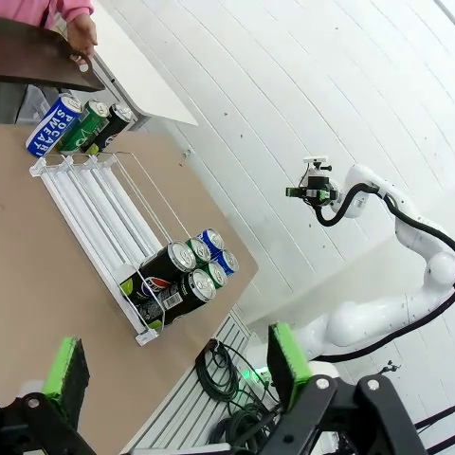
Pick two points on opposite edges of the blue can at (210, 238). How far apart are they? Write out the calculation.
Real size ≈ 5.0 cm
Edges: (205, 231), (220, 251)
Apparent size = √((220 - 205)² + (251 - 231)²) = 25 px
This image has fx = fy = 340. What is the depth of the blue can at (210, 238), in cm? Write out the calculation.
Depth = focal length · real size / apparent size = 340 · 5.0 / 25 = 68.0 cm
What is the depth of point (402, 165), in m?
1.717
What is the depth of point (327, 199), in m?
0.942
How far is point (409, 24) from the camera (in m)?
1.514
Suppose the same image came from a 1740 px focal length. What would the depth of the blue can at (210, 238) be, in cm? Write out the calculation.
Depth = focal length · real size / apparent size = 1740 · 5.0 / 25 = 348.0 cm
